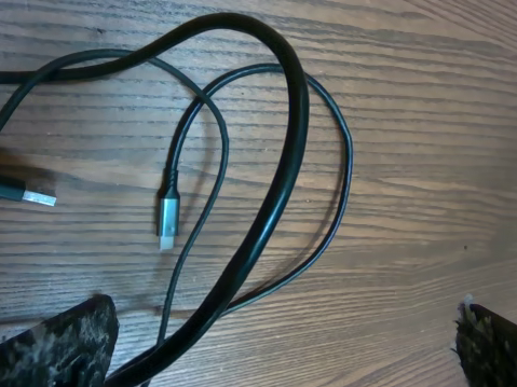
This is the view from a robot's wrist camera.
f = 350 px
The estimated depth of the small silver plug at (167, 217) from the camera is 186 mm.
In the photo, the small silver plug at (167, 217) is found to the left of the gripper.
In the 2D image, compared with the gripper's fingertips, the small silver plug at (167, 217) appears higher.
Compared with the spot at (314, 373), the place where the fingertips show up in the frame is higher.
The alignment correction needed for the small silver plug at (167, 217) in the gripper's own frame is 66 mm left and 20 mm down.
